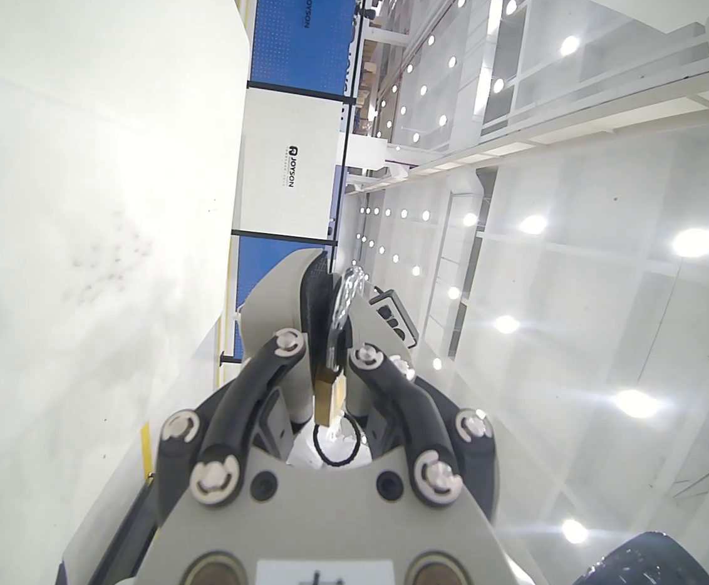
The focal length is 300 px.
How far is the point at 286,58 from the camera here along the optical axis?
8.541 ft

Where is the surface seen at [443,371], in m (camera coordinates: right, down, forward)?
(1.735, 1.539, 5.998)

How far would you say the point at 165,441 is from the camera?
0.07 m

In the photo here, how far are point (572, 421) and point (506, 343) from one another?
1.30m

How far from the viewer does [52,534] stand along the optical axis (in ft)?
0.66

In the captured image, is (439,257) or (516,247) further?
(439,257)

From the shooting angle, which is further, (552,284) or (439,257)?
(439,257)

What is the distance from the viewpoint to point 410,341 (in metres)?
0.34

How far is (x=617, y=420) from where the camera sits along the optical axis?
11.299 ft

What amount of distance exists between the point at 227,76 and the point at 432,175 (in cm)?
653.0

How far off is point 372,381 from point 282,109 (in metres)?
3.26

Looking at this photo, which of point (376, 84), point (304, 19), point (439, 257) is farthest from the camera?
point (376, 84)

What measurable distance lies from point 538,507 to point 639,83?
17.445 feet

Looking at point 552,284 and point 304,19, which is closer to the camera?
point 304,19

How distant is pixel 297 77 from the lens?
2.66 metres

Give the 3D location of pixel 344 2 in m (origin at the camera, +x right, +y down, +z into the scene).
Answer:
(-0.080, -2.679, 2.531)

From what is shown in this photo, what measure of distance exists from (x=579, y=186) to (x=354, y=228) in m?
4.62

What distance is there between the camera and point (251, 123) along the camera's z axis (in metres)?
2.73

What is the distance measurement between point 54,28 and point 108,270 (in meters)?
0.17

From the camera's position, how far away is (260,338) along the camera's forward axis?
9.7 cm

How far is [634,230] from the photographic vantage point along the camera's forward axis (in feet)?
10.61

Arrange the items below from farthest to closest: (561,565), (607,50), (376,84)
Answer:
(376,84), (561,565), (607,50)

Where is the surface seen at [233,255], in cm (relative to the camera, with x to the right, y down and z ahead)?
(-128.7, -39.1, 310.6)
